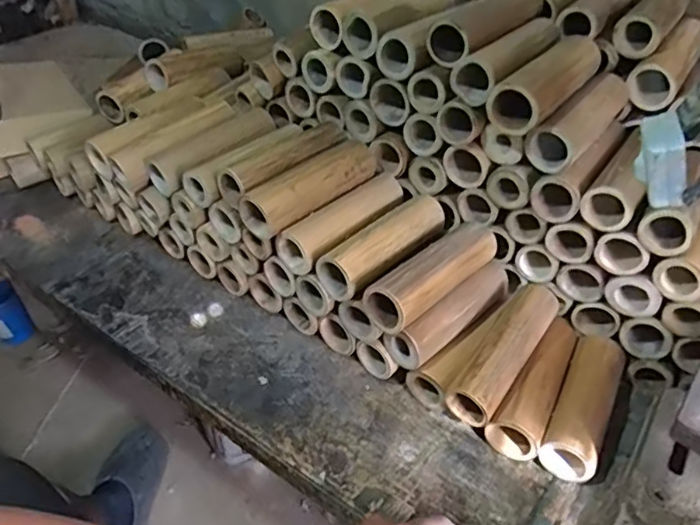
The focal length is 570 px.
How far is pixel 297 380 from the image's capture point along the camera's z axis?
67.1cm

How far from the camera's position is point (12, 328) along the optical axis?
1367 millimetres

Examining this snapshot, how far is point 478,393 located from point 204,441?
798mm

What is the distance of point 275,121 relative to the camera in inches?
33.16

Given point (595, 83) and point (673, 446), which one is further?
point (595, 83)

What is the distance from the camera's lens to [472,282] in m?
0.669

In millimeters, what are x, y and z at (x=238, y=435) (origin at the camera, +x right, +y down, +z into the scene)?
(-123, 189, 632)

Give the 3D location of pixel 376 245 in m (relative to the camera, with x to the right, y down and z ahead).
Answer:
(0.030, -0.020, 0.640)

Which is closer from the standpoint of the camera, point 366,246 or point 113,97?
point 366,246

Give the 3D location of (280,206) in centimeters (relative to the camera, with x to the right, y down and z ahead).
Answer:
(-7.8, -6.2, 63.8)

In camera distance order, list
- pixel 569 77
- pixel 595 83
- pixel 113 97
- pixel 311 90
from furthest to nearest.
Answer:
pixel 113 97, pixel 311 90, pixel 595 83, pixel 569 77

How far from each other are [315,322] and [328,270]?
9.7 centimetres

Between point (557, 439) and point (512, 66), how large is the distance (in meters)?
0.386

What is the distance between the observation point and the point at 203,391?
65.5cm

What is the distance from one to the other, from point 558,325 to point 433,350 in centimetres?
17.5

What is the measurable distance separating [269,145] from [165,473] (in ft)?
2.381

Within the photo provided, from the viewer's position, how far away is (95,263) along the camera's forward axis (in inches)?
32.48

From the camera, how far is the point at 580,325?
695 mm

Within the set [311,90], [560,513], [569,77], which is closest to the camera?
[560,513]

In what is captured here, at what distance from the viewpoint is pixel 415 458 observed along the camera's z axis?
1.948 feet

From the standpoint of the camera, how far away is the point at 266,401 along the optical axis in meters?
0.651

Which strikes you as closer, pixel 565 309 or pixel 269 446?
pixel 269 446

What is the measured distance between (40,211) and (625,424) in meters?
0.891
